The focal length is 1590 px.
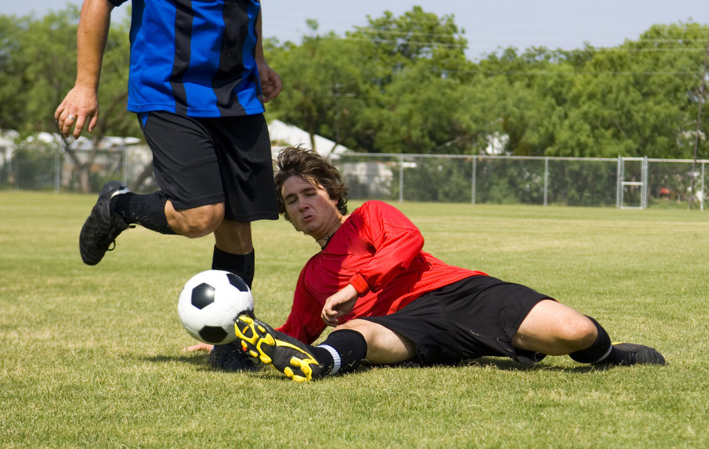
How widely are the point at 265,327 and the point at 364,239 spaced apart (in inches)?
49.9

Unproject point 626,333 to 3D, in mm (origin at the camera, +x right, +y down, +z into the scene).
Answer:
(1518, 607, 8844)

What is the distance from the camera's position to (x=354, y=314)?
7602mm

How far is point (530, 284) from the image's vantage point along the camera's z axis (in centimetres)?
1341

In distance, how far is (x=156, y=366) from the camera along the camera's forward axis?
291 inches

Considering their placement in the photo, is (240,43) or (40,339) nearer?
(240,43)

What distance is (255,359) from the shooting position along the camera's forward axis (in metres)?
6.89

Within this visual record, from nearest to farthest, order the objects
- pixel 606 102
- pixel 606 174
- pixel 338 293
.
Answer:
1. pixel 338 293
2. pixel 606 174
3. pixel 606 102

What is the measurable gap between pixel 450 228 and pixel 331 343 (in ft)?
78.8

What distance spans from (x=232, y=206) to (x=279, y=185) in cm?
47

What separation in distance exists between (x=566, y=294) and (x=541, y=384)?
6.10m

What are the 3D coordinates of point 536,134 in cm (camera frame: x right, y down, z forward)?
(872, -432, 7587)

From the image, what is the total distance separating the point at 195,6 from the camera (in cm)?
707

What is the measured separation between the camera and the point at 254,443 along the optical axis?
15.4 ft

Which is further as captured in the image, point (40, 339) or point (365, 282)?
point (40, 339)

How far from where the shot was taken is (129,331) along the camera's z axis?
31.7ft

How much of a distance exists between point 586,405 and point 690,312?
4.91 meters

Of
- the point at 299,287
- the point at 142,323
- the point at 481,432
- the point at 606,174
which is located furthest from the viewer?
the point at 606,174

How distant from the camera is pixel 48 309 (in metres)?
11.5

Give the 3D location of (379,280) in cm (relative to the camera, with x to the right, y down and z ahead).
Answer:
(11, 23, 666)

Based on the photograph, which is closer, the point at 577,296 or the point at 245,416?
the point at 245,416

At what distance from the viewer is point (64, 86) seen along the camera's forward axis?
79000 mm

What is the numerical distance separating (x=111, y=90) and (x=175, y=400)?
72.2 m
